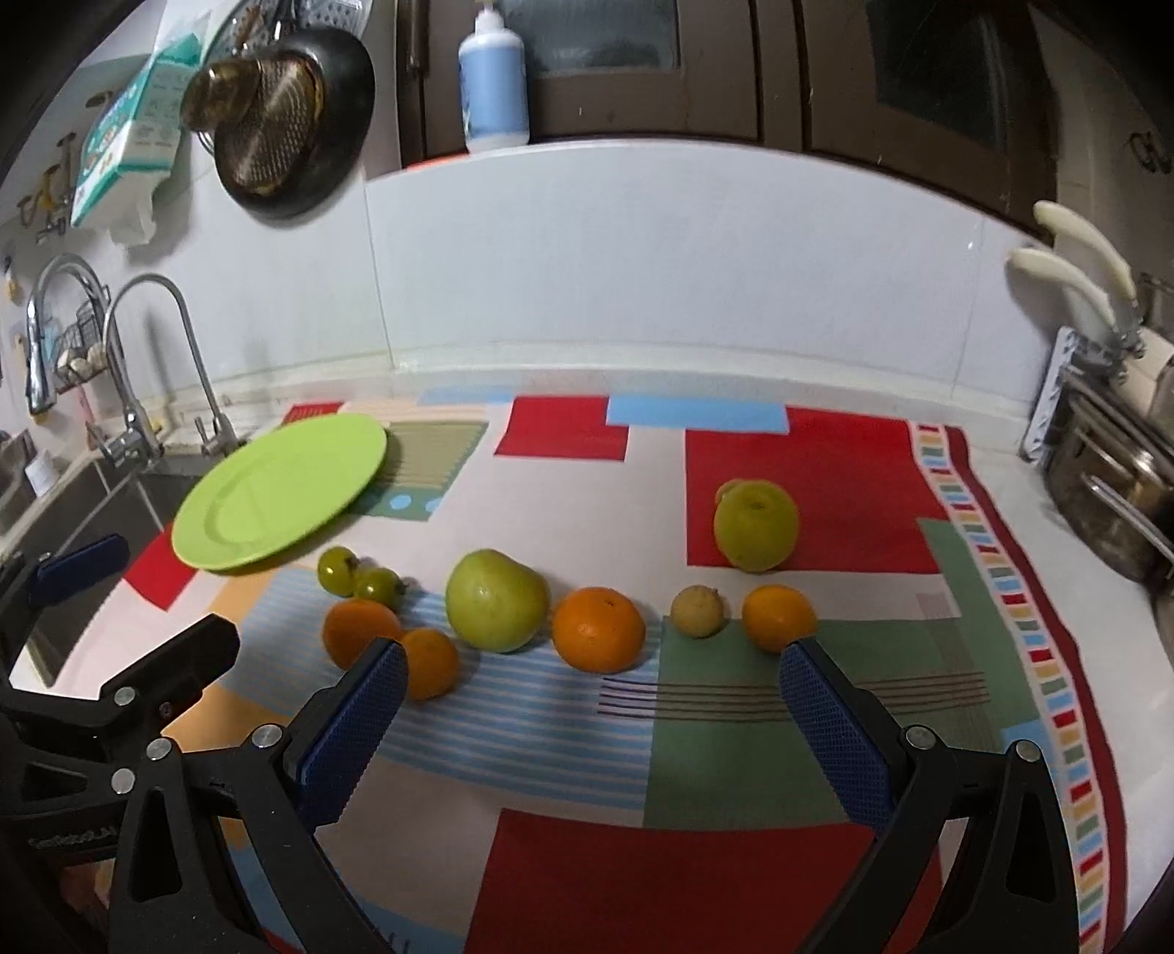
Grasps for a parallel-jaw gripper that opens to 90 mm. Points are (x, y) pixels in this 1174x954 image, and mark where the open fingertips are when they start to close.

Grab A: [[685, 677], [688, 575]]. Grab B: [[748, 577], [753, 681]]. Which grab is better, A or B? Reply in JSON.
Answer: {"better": "A", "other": "misses"}

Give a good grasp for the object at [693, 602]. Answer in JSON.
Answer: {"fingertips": [[687, 679], [688, 573]]}

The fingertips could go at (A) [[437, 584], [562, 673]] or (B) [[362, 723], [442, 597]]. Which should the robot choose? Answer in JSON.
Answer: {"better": "A", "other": "slips"}

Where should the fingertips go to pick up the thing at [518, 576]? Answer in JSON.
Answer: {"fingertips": [[431, 670], [564, 569]]}

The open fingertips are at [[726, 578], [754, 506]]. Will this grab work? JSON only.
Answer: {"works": true}

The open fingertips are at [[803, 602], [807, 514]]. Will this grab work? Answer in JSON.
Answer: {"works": false, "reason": "slips"}

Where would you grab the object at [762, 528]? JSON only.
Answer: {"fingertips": [[704, 504], [806, 584]]}

